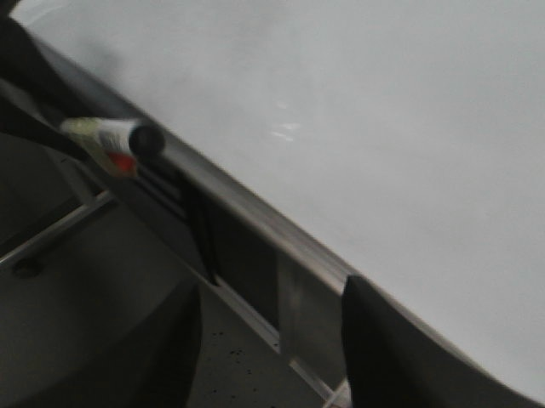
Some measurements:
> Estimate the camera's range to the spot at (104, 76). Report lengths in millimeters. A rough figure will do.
340mm
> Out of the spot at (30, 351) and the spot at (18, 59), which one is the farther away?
the spot at (30, 351)
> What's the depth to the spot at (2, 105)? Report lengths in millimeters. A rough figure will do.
221mm
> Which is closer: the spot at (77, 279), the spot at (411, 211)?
the spot at (411, 211)
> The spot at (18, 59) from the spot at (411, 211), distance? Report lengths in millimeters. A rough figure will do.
224mm
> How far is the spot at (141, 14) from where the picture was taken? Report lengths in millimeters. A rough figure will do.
317mm
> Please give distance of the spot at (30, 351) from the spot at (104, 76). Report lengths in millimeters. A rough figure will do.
1052mm
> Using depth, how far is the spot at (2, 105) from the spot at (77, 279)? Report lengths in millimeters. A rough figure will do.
1115mm
